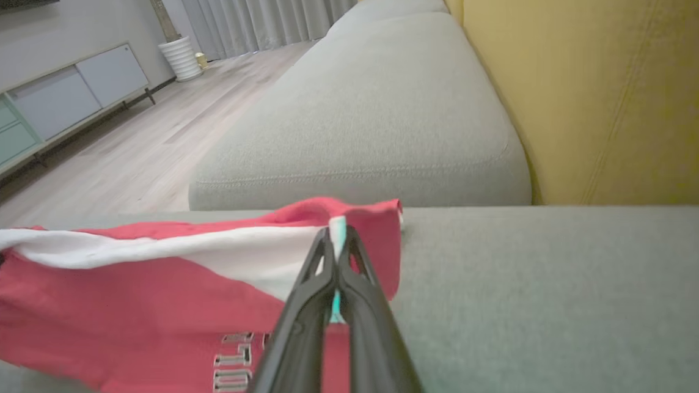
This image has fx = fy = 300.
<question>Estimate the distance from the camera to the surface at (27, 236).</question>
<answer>18.8 centimetres</answer>
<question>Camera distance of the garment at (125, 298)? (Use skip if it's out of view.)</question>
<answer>17.8 centimetres</answer>
